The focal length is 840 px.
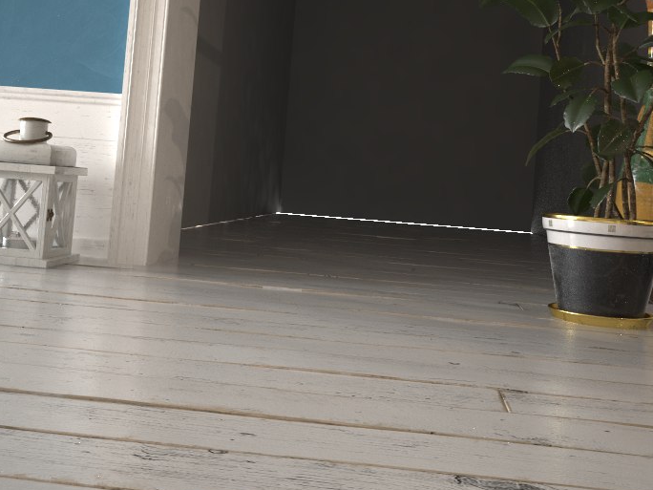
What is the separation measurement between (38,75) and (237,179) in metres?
3.63

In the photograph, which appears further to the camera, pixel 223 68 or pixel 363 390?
pixel 223 68

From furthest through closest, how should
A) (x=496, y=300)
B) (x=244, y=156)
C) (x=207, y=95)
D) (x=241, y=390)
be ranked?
(x=244, y=156)
(x=207, y=95)
(x=496, y=300)
(x=241, y=390)

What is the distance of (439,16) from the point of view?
344 inches

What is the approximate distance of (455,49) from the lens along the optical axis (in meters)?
8.74

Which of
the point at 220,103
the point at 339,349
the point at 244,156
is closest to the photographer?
the point at 339,349

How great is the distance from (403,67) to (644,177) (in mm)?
6108

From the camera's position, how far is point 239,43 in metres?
6.21

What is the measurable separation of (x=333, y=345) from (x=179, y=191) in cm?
170

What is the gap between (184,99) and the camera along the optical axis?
3.26 metres

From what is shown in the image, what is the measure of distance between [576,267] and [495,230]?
20.6 ft

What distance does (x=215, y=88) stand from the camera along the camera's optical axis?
18.4 feet

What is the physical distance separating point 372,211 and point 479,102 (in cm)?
160

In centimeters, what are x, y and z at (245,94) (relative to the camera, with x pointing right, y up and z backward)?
(-64, 120, -664)

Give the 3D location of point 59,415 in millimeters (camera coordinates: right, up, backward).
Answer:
(-350, -221, -1149)

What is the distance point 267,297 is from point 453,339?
66 centimetres

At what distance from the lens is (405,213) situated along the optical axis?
8.89 m

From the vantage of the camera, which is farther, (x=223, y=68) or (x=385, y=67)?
(x=385, y=67)

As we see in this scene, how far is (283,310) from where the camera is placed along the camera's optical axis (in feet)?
7.18

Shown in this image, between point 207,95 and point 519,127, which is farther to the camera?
point 519,127

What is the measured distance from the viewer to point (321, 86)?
8.89 meters

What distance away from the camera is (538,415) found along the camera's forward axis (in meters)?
1.33

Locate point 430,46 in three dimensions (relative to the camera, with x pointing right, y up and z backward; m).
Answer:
(1.10, 2.09, -8.76)
